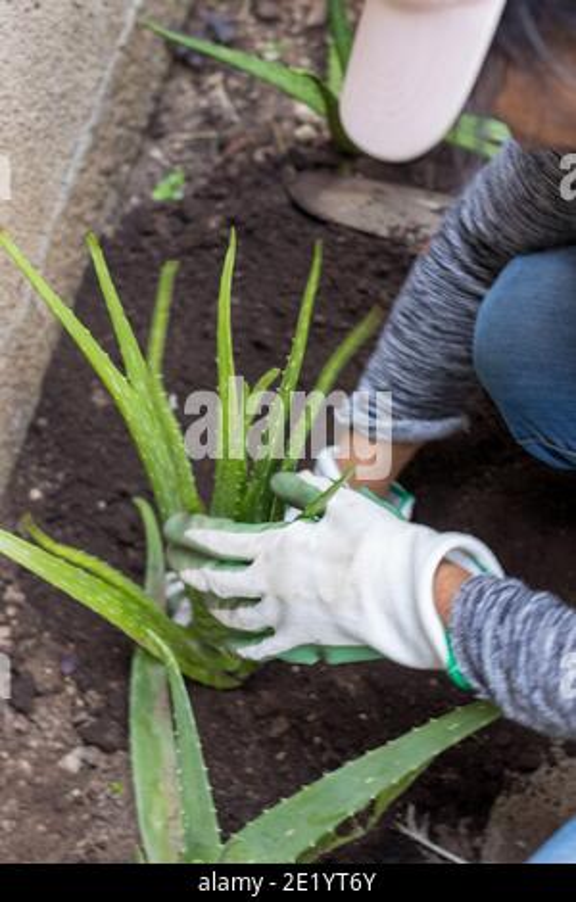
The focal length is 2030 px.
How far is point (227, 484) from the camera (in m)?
1.464
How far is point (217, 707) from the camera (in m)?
1.554
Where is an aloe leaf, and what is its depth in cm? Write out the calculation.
Position in the image: (154, 730)
Edges: (143, 503), (158, 860)
Span in pixels = √((158 - 143)² + (860 - 503)²) = 357 px
Actual span ≈ 25.7 cm
Distance from the camera = focal length · actual span / span in pixels = 2030 · 25.7 / 357 = 146.1 cm
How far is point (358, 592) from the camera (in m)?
1.364
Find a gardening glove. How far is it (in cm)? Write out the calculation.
Position in the image: (333, 580)
Edges: (187, 569), (498, 572)
Span in pixels = √((498 - 187)² + (572 - 569)²) = 311 px
Actual span ≈ 21.2 cm
Distance from the camera = focal length · actual span / span in pixels = 2030 · 21.2 / 311 = 138.4 cm
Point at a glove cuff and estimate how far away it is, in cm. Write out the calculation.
Position in the image: (425, 586)
Edges: (423, 666), (463, 534)
Span in pixels = √((463 - 423)² + (666 - 534)²) = 138 px
Actual span ≈ 9.3 cm
Distance from the camera = focal length · actual span / span in pixels = 2030 · 9.3 / 138 = 136.8 cm
